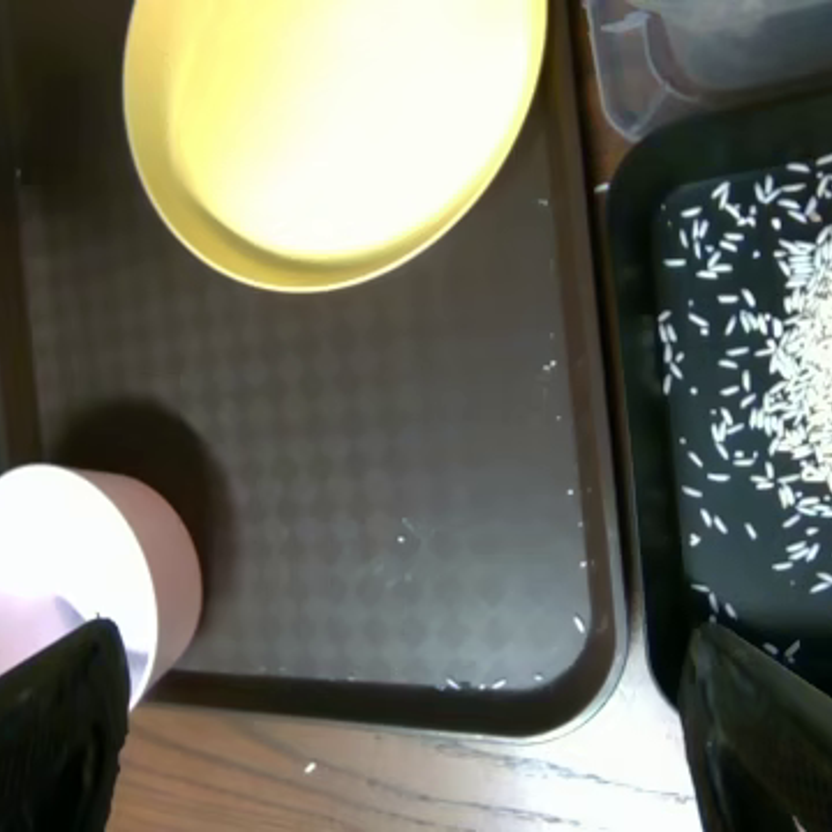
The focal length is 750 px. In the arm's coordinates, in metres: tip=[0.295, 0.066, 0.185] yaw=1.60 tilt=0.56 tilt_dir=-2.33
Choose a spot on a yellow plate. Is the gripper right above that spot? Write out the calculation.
Yellow plate: at (327, 112)
Spot straight below the gripper: (608, 491)
Gap right in the picture ≈ -0.114 m
Gap up in the picture ≈ 0.147 m
Picture right, in the arm's axes = (cos(yaw), sin(yaw)) = (cos(1.60), sin(1.60)) = (-0.029, 1.000)
Picture up, in the arm's axes = (-sin(yaw), cos(yaw)) = (-1.000, -0.029)
Move = gap right × picture right + gap up × picture up = -0.114 × (-0.029, 1.000) + 0.147 × (-1.000, -0.029) = (-0.144, -0.118) m
Target = tip + move = (0.295, 0.066) + (-0.144, -0.118) = (0.151, -0.052) m
Distance to move = √((-0.144)² + (-0.118)²) = 0.186 m
Lined up (within 0.02 m)? 0.186 ≥ 0.02, so no
